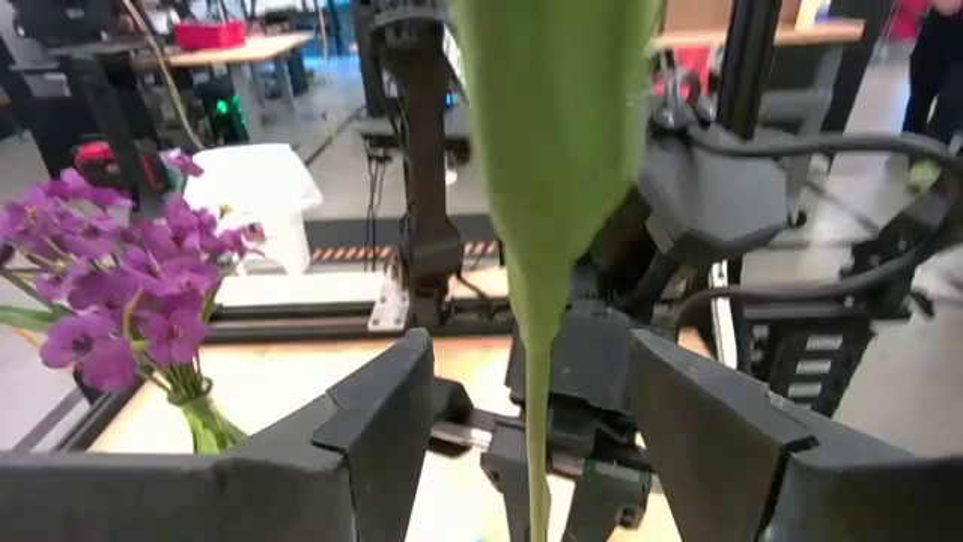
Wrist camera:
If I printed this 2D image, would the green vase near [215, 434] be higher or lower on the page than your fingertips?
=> lower
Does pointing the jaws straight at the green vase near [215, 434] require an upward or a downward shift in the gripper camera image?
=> down
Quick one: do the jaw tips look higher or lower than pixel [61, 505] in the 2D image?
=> higher
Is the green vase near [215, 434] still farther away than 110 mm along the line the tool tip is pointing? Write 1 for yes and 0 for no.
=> 1
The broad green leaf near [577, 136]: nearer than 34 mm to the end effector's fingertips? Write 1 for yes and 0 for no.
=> 0
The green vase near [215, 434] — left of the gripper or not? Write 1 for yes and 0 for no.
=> 1
